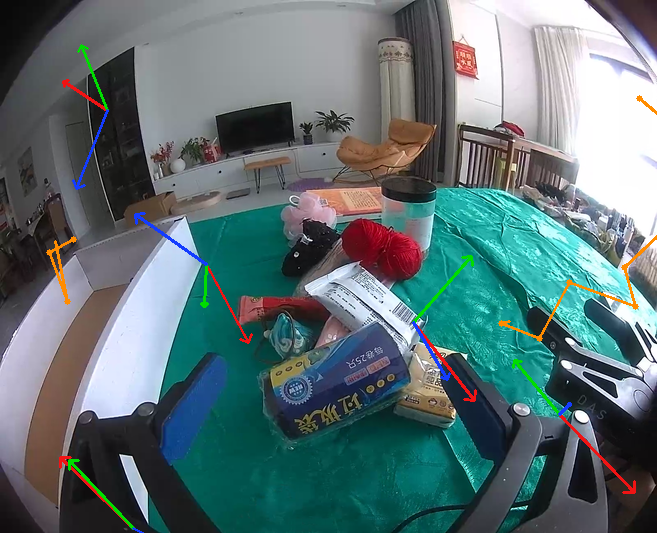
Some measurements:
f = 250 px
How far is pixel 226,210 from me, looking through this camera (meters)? 2.172
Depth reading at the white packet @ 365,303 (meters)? 0.247
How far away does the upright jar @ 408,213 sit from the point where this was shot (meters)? 0.327
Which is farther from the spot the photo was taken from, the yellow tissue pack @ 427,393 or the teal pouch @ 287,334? teal pouch
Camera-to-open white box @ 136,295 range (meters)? 0.207
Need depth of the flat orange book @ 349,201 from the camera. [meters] 0.539
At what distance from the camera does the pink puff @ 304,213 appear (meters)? 0.429
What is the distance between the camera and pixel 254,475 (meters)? 0.156
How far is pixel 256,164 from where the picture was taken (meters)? 2.331
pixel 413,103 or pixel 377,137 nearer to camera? pixel 413,103
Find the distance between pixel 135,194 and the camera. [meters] 2.286
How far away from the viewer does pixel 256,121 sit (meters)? 2.290
